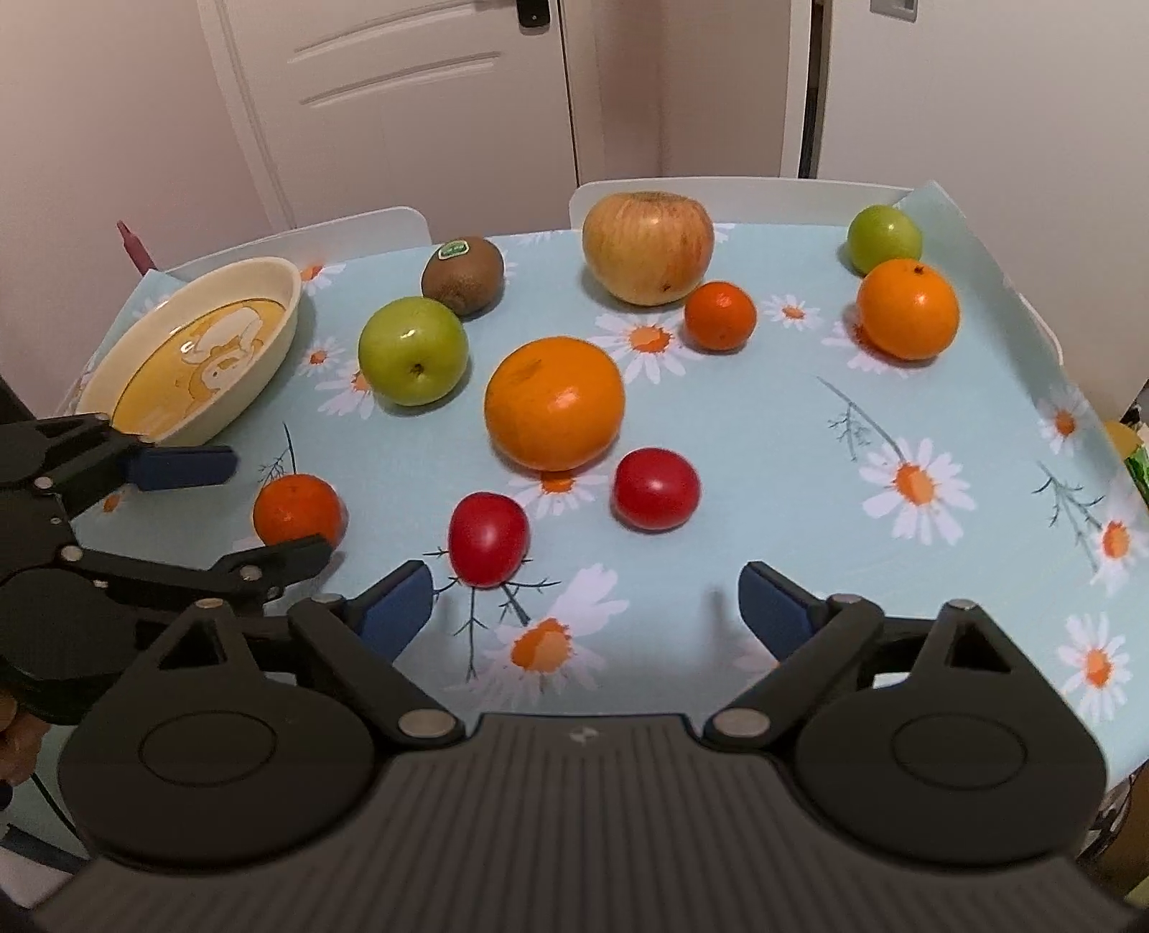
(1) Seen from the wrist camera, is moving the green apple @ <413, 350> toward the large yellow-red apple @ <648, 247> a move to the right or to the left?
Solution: right
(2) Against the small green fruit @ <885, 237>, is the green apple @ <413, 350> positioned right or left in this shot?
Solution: left
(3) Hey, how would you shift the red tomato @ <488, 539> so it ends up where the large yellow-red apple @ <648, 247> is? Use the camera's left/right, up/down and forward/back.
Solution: right: 0.07 metres, then up: 0.14 metres, then forward: 0.07 metres
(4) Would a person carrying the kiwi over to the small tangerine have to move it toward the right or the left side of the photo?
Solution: right
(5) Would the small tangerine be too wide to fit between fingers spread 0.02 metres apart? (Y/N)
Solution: Y
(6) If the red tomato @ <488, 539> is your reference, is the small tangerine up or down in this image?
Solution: up
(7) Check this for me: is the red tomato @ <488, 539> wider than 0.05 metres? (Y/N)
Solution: N
